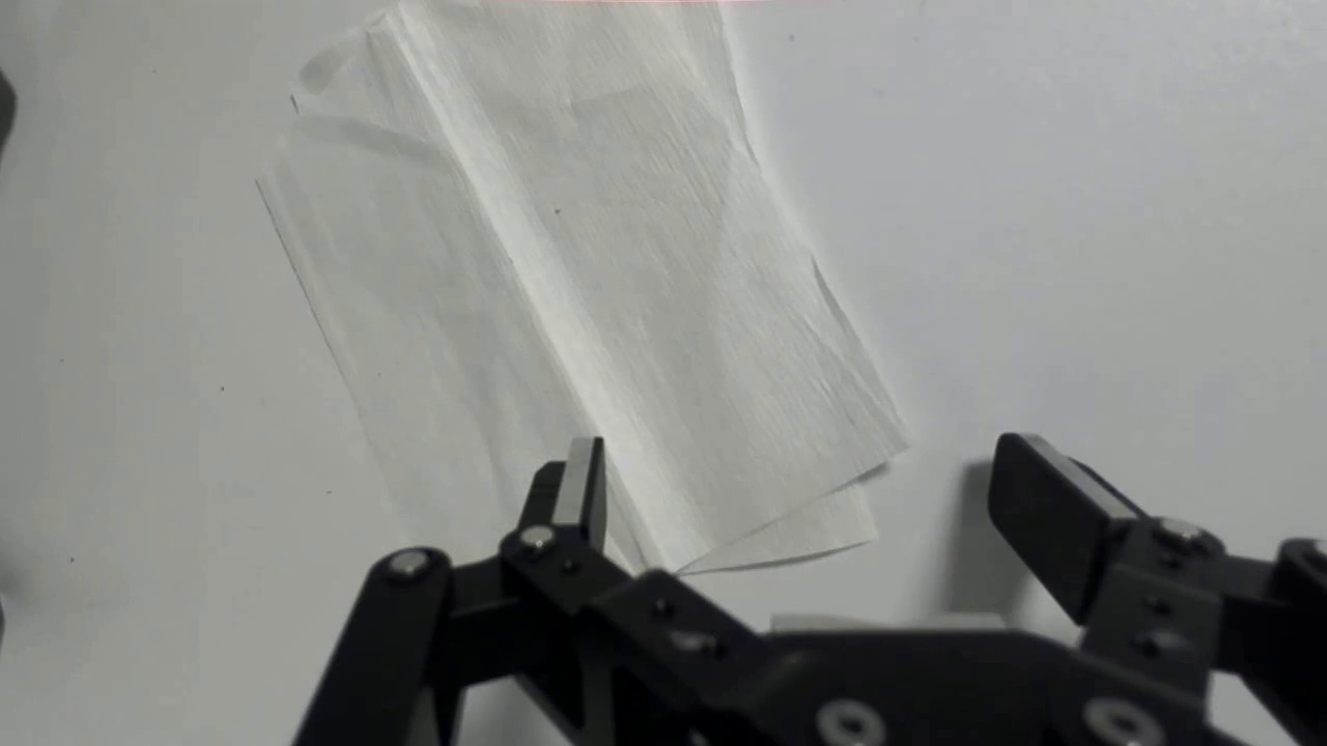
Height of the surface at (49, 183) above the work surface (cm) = 0.0
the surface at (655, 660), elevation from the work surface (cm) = 10.3
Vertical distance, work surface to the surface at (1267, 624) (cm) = 4.9
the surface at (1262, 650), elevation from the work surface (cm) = 4.8
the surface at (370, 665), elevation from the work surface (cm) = 11.3
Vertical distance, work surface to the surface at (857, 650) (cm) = 9.2
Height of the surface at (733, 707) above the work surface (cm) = 10.9
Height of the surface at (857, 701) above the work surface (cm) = 10.3
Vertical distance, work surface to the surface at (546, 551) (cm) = 8.3
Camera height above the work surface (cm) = 17.8
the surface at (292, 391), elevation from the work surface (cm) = 0.0
